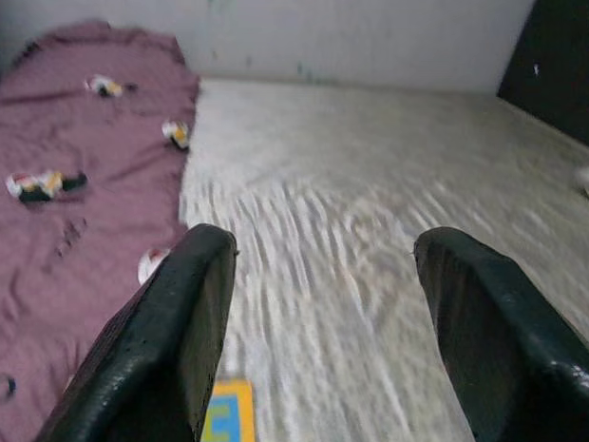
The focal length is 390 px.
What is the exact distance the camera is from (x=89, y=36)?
45.01 inches

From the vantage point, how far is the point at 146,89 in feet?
3.501

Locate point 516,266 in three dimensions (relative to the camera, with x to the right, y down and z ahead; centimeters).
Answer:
(4.3, 0.9, 7.5)

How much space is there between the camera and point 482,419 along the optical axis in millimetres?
72

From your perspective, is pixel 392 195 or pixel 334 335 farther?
pixel 392 195

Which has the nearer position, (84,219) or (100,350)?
(100,350)

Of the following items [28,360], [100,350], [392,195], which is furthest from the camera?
[392,195]

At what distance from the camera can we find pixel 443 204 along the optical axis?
82.7 centimetres

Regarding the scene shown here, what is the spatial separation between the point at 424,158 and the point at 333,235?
1.488 feet

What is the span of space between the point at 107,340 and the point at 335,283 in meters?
0.548

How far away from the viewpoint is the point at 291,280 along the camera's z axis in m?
0.591

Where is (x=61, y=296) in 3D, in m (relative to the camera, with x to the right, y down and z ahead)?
(-0.292, 0.094, 0.492)

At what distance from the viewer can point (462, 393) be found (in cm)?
8.0

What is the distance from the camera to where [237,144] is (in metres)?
0.943

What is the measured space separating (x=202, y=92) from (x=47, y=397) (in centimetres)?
100.9

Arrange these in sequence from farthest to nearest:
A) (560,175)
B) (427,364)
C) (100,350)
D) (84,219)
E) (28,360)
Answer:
1. (560,175)
2. (84,219)
3. (427,364)
4. (28,360)
5. (100,350)

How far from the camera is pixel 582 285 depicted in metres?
0.663

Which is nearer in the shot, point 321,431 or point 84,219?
point 321,431

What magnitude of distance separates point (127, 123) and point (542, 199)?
0.978 meters

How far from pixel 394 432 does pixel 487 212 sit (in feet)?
1.840

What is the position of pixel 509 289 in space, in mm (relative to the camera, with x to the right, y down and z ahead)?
(38, 12, 68)

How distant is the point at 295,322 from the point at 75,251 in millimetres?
324

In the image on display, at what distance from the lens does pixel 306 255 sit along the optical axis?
643 mm
